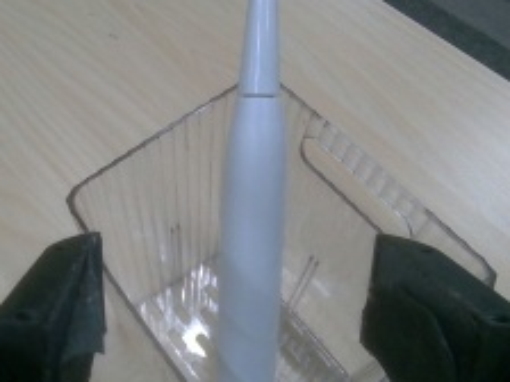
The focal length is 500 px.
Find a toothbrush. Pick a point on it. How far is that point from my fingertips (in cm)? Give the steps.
Where the fingertips would meet: pixel (229, 262), depth ≈ 11.2 cm
Toothbrush: pixel (251, 223), depth ≈ 18.1 cm
Ahead = object depth - fingertip depth = 18.1 - 11.2 = 6.9 cm
Right of the fingertips ≈ 1.3 cm
Down from the fingertips ≈ -1.0 cm
Total distance = sqrt(ahead^2 + right^2 + down^2) = sqrt(6.9^2 + 1.3^2 + (-1.0)^2) = 7.1 cm
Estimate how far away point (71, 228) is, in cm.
28.7
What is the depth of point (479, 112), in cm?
34.3
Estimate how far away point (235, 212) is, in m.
0.182
